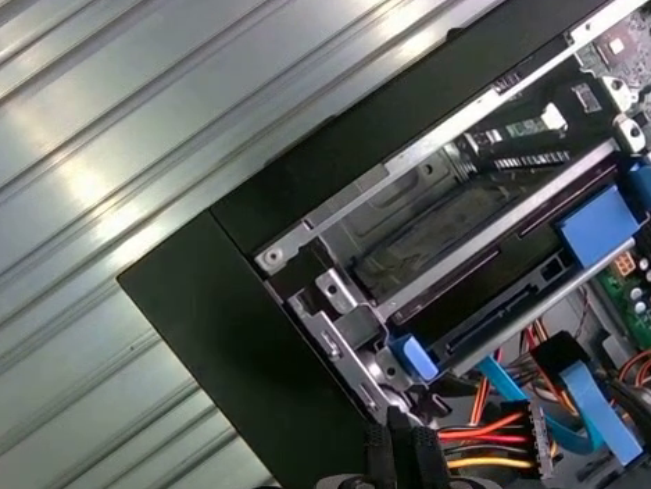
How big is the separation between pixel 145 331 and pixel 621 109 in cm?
28.9

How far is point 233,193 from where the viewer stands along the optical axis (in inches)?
6.64

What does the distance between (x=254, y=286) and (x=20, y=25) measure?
25.9cm

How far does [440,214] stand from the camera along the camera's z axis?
0.305 meters

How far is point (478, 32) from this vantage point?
0.554 feet

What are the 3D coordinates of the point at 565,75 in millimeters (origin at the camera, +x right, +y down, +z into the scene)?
(92, -65, 203)

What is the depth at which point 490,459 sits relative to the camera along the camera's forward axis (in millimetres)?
160

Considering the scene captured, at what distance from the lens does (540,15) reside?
0.170m

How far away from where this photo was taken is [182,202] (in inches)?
13.49

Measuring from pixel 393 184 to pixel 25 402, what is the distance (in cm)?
26.4

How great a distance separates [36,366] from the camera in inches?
13.66

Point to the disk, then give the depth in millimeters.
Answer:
(497, 293), 200 millimeters

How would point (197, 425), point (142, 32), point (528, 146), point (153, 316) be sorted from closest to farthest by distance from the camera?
1. point (153, 316)
2. point (528, 146)
3. point (142, 32)
4. point (197, 425)

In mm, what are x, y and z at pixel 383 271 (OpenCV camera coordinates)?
(30, 14, 275)

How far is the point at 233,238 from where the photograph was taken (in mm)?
170

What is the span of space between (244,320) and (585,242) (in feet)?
0.408

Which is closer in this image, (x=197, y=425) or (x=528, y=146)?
(x=528, y=146)

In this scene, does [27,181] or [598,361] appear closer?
[27,181]
